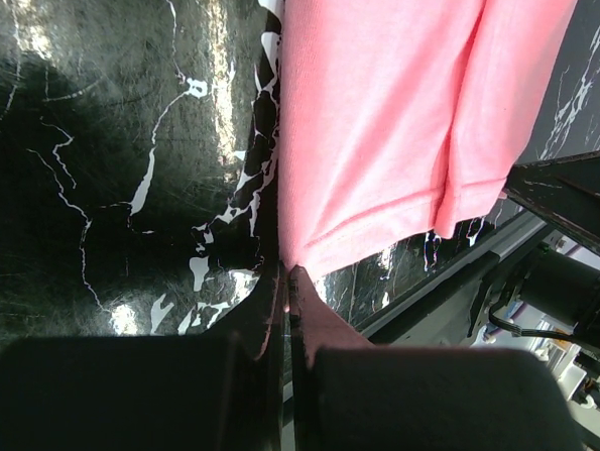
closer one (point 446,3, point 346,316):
point 346,316
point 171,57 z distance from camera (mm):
98
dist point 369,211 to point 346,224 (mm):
17
